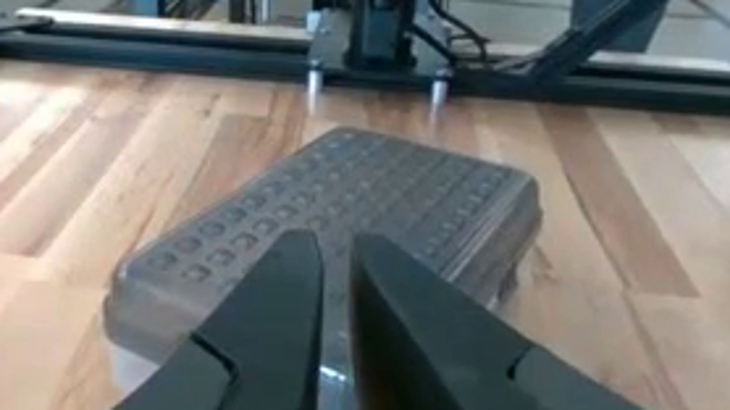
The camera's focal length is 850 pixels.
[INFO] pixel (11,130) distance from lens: 60.1cm
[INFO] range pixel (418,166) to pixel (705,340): 16.2cm
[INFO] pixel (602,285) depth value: 47.8cm
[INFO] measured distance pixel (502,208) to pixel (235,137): 25.8cm
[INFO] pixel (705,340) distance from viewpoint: 44.0cm
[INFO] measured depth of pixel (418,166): 45.6cm
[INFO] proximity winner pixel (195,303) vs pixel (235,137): pixel (195,303)
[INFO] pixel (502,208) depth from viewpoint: 42.2cm
